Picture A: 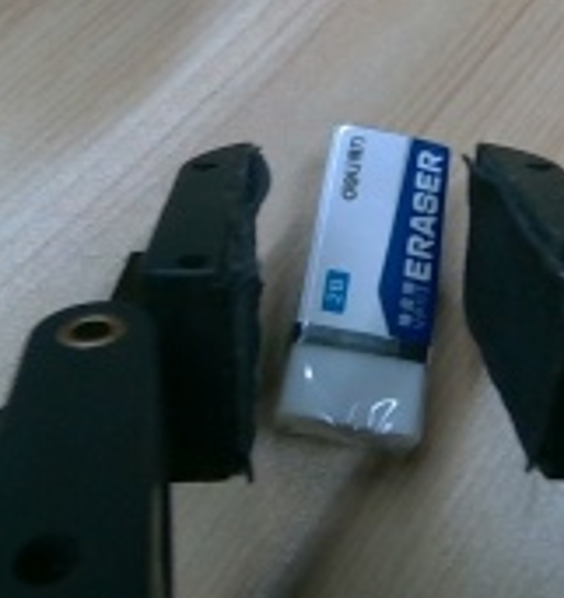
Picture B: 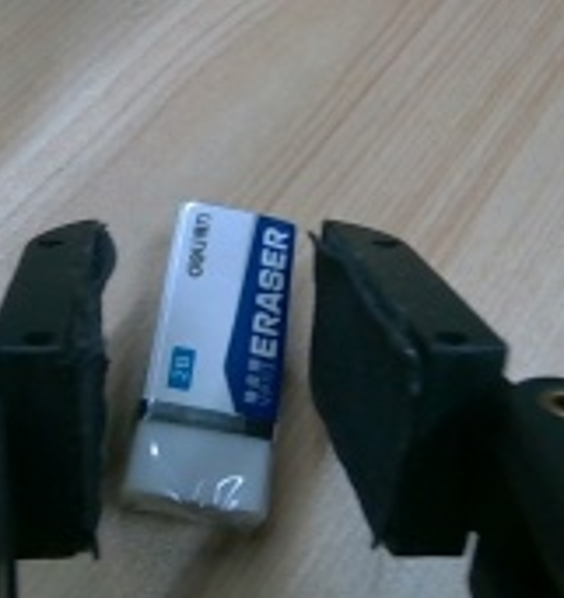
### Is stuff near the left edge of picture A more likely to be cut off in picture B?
Yes.

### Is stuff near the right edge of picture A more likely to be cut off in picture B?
No.

